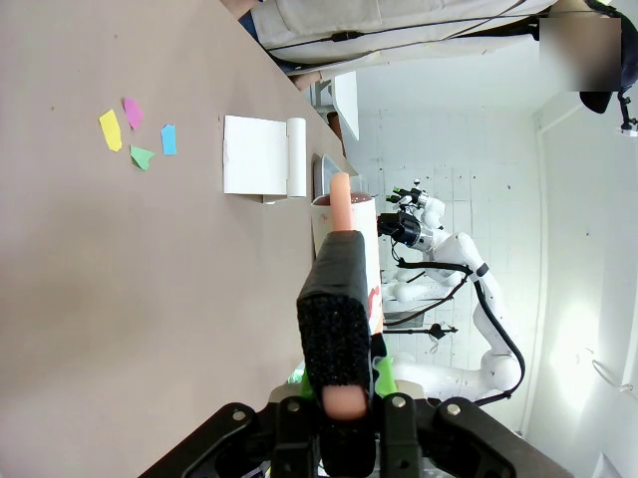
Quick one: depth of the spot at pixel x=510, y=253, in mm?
3874 mm
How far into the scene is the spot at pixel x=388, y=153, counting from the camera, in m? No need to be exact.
4.27 m
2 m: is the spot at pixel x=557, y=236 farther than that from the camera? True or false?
True
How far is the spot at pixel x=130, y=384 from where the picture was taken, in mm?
268 mm
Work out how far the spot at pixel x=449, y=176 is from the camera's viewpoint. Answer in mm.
4087 mm
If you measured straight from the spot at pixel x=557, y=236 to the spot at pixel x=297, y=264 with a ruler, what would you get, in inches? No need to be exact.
147 in
